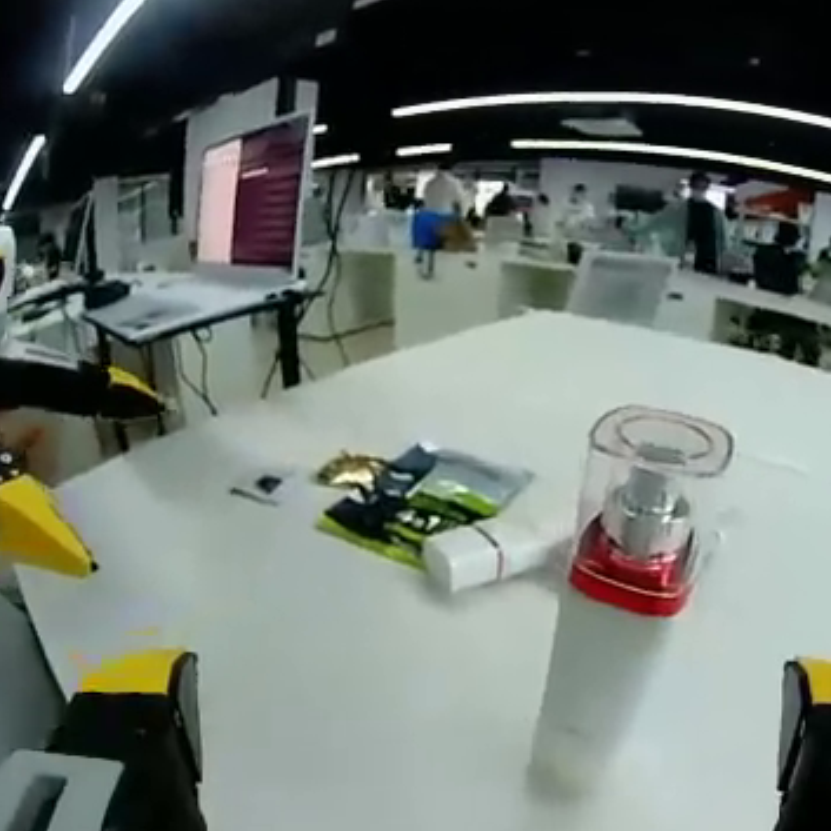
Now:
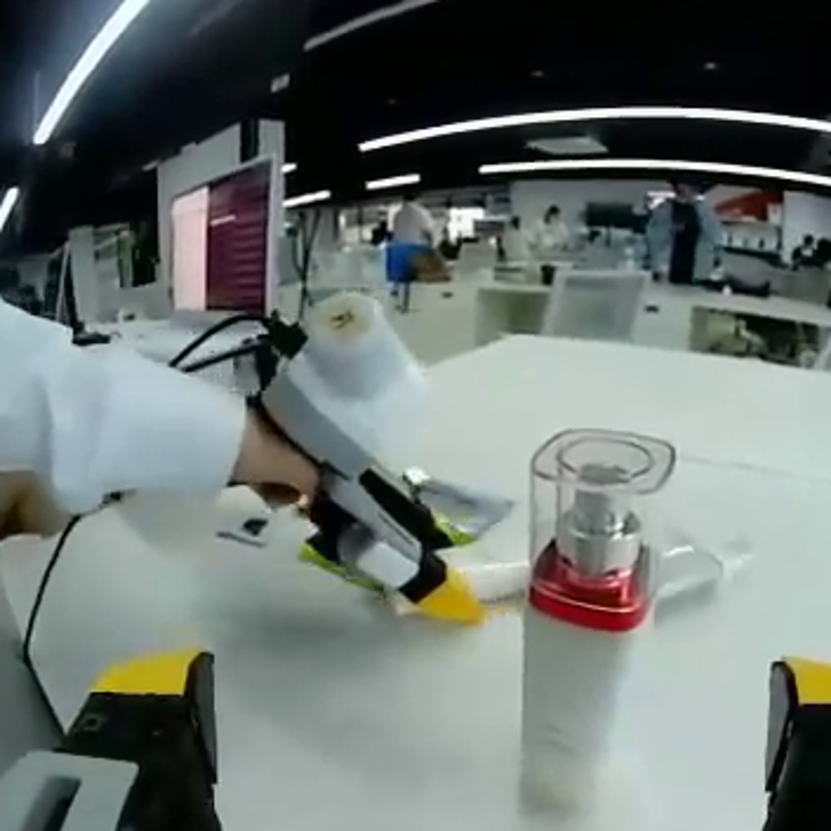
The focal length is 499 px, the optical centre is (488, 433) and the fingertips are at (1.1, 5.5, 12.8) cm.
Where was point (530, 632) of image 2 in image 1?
[566, 611]
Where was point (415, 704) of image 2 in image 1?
[426, 679]
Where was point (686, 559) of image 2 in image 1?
[720, 548]
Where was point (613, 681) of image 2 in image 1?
[646, 667]
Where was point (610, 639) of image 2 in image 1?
[649, 623]
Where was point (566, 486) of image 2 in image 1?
[622, 462]
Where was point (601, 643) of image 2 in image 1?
[639, 627]
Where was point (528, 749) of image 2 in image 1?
[542, 732]
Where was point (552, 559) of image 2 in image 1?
[596, 537]
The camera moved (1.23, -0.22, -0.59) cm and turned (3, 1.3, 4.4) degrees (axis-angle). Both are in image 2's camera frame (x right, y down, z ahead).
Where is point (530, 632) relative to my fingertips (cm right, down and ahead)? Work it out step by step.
In image 1: (566, 611)
Lens distortion: small
Corrected for the turn = (566, 611) rotated by (-3, -1.3, -4.4) degrees = (571, 634)
Disparity in x = 571 − 530 = 41 px
Pixels from centre = 571 − 488 = 83 px
Depth = (focal length × move right − pixels from centre × move ahead) / disparity = (499 × 1.23 − 83 × (-0.59)) / 41 = (613.77 − (-48.97)) / 41 = 662.74 / 41 = 16.2 cm
Right of the camera ≈ 1.5 cm
Down from the camera ≈ 6.8 cm
From the fingertips = (right, down, depth) − fingertips = (1.5, 6.8, 16.2) − (1.1, 5.5, 12.8) = (0.4, 1.3, 3.4) cm
Between the fingers? no
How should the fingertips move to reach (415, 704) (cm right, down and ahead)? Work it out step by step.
In image 1: (426, 679)
Lens distortion: too large to triangulate
Estimated depth ≈ 24.2 cm
Right of the camera ≈ -4.0 cm
Down from the camera ≈ 14.8 cm
From the fingertips = (right, down, depth) − fingertips = (-4.0, 14.8, 24.2) − (1.1, 5.5, 12.8) = (-5.1, 9.3, 11.4) cm
Between the fingers? no
